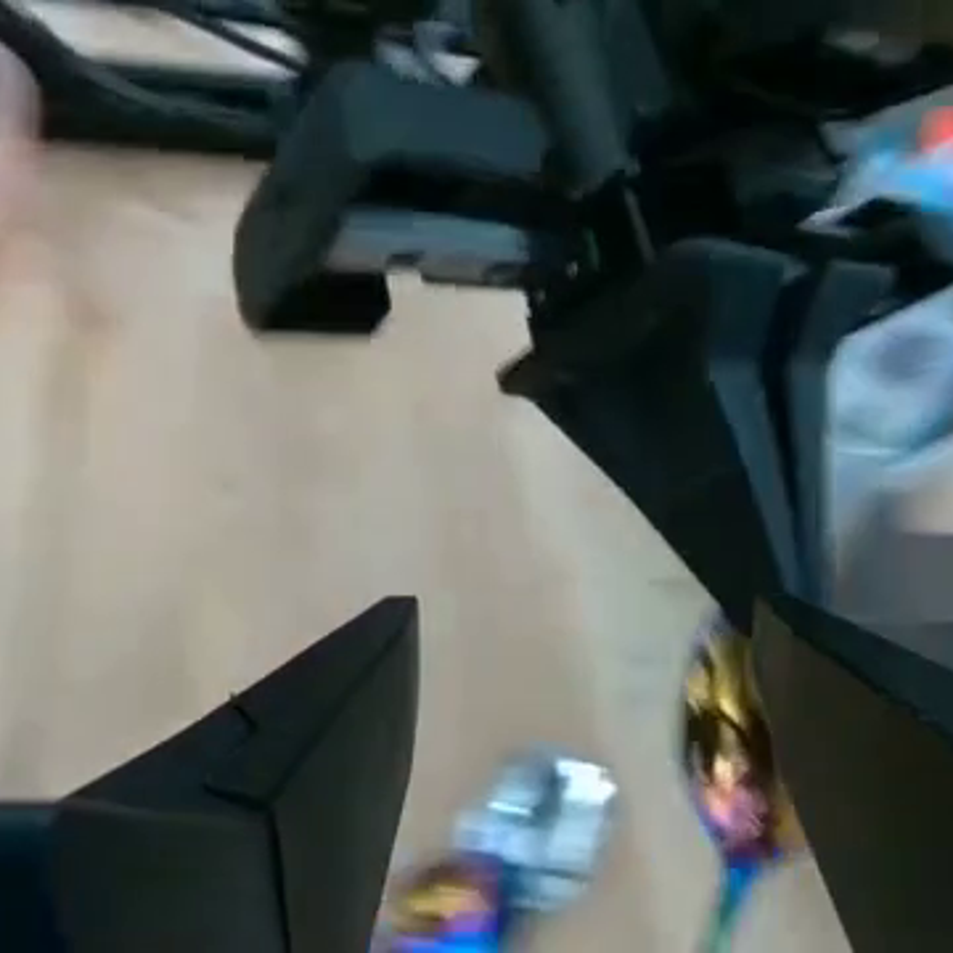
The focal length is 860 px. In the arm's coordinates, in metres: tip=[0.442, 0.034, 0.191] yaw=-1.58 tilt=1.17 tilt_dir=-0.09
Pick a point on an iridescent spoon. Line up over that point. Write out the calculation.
Iridescent spoon: pixel (742, 803)
Where the gripper would land: below the image
Offset right in the image ~ 0.051 m
Offset up in the image ~ 0.012 m
Image right, in the arm's axes = (cos(yaw), sin(yaw)) = (cos(-1.58), sin(-1.58)) = (-0.009, -1.000)
Image up, in the arm's axes = (-sin(yaw), cos(yaw)) = (1.000, -0.009)
Move = offset right * image right + offset up * image up = 0.051 * (-0.009, -1.000) + 0.012 * (1.000, -0.009) = (0.012, -0.051) m
Target = tip + move = (0.442, 0.034) + (0.012, -0.051) = (0.454, -0.017) m
Distance to move = sqrt(0.012**2 + (-0.051)**2) = 0.052 m
Already lined up (within 0.02 m)? 0.052 >= 0.02, so no
